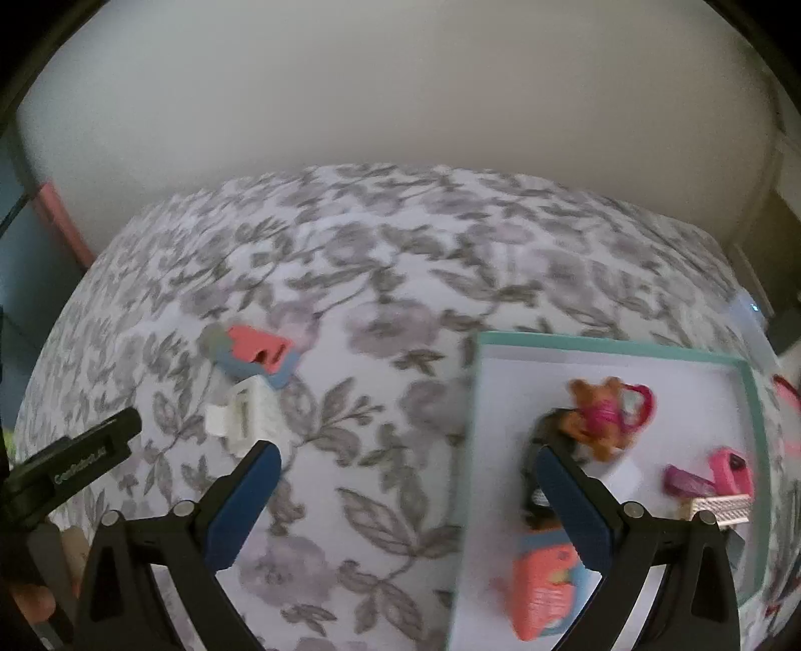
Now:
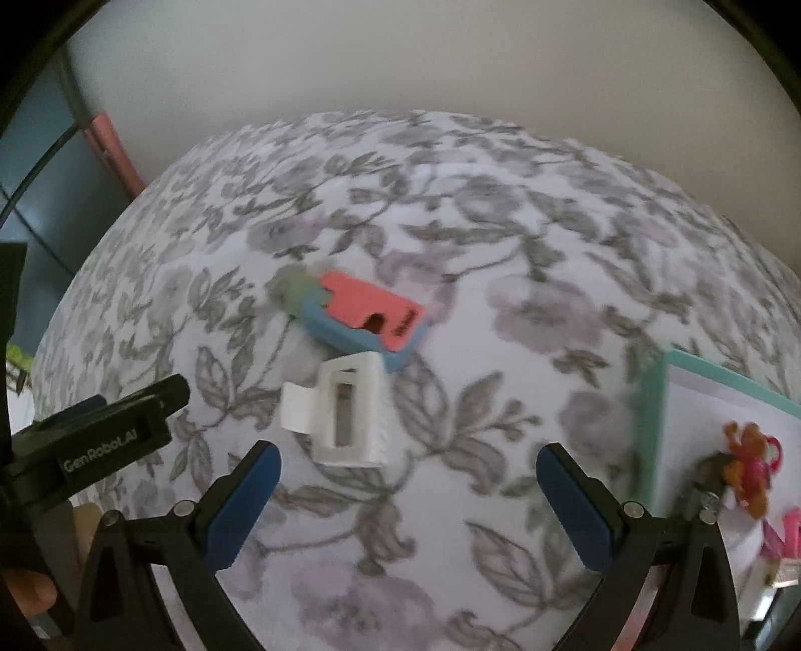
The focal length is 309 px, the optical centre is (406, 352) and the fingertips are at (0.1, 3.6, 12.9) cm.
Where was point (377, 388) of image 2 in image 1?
[260, 400]
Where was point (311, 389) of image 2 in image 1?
[223, 408]
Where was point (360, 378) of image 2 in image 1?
[249, 395]
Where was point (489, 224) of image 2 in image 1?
[349, 265]
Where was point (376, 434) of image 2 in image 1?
[262, 431]
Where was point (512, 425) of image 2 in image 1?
[362, 414]
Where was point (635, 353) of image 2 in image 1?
[472, 342]
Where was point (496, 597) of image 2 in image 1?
[369, 547]
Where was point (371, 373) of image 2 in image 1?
[255, 390]
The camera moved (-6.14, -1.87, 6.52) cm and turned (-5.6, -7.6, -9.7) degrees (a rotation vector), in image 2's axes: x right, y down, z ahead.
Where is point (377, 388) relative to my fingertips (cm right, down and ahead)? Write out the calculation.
Match in image 1: (260, 400)
Lens distortion: too large to triangulate
Estimated depth ≈ 13.4 cm
Right of the camera = (x - centre x) × depth / focal length = (377 - 406) × 13.4 / 309 = -1.3 cm
Down from the camera = (y - centre y) × depth / focal length = (388 - 352) × 13.4 / 309 = 1.6 cm
From the fingertips = (right, down, depth) - fingertips = (-1.3, 1.6, 13.4) - (0.1, 3.6, 12.9) = (-1.4, -2.0, 0.5) cm
Between the fingers? no
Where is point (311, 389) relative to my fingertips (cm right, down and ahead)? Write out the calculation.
Match in image 1: (223, 408)
Lens distortion: large, but it mostly cancels out here
Corrected for the turn = (223, 408) rotated by (5.6, 7.6, 9.7) degrees = (272, 349)
Parallax in y = 349 - 389 = -40 px
Pixels from centre = 349 - 352 = -3 px
Depth = (focal length × move down - pixels from centre × move ahead) / parallax = (309 × (-1.87) - (-3) × 6.52) / (-40) = (-577.83 - (-19.56)) / (-40) = -558.27 / (-40) = 14.0 cm
Right of the camera = (x - centre x) × depth / focal length = (311 - 406) × 14.0 / 309 = -4.3 cm
Down from the camera = (y - centre y) × depth / focal length = (389 - 352) × 14.0 / 309 = 1.7 cm
From the fingertips = (right, down, depth) - fingertips = (-4.3, 1.7, 14.0) - (0.1, 3.6, 12.9) = (-4.4, -1.9, 1.1) cm
Between the fingers? maybe
